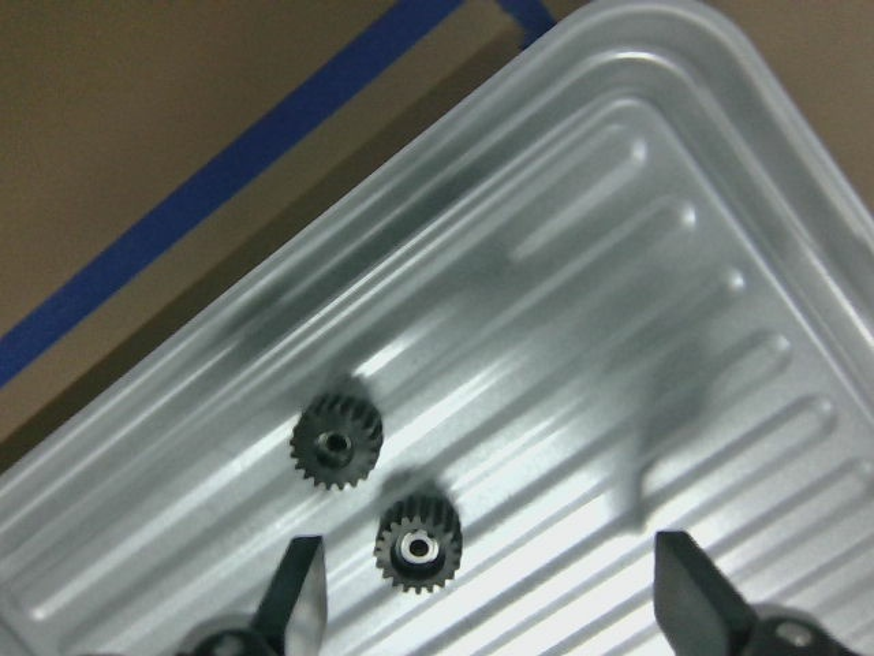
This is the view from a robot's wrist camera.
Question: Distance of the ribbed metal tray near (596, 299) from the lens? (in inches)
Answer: 6.1 inches.

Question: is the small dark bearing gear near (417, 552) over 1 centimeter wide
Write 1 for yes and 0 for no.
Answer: 1

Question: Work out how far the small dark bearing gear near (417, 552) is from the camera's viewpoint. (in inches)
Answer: It's roughly 6.3 inches from the lens.

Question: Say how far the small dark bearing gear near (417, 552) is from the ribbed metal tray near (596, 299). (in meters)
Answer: ~0.077 meters

